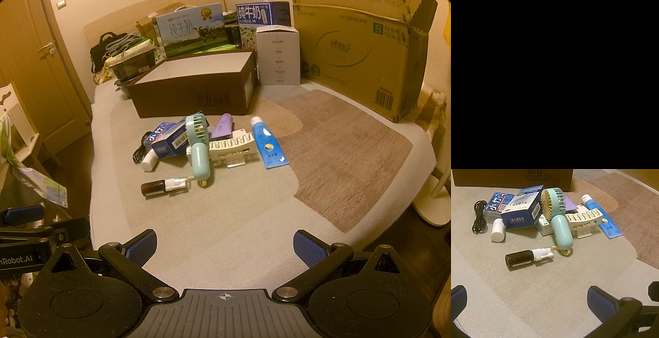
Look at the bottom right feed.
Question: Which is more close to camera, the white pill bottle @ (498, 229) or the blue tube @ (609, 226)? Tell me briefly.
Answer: The white pill bottle, it seems.

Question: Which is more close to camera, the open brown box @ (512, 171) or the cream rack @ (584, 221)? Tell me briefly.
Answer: The cream rack, it seems.

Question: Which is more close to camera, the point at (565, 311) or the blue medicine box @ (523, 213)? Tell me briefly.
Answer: The point at (565, 311), it seems.

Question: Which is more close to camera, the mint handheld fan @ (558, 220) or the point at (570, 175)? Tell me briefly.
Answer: The mint handheld fan @ (558, 220), it seems.

